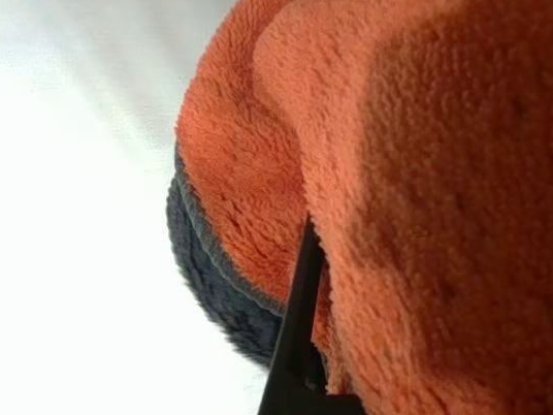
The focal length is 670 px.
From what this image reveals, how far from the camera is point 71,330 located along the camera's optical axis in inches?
9.18

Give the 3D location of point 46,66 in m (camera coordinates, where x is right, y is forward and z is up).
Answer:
(-0.076, 0.232, 0.047)

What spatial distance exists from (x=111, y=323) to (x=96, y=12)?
0.342ft

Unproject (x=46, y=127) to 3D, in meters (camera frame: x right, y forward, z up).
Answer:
(-0.076, 0.232, 0.027)

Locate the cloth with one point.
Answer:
(496, 197)

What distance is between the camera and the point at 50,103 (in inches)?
9.14

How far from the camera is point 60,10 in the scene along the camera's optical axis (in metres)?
0.231

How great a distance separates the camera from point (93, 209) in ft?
0.758

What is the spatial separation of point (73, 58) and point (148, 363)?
0.347ft

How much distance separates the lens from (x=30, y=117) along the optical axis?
23.3cm

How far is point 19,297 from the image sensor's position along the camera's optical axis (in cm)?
23.5

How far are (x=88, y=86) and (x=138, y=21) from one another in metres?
0.028

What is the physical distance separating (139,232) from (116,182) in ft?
0.061

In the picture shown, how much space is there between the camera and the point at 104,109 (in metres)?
0.230

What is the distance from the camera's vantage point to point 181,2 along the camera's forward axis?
22.6cm
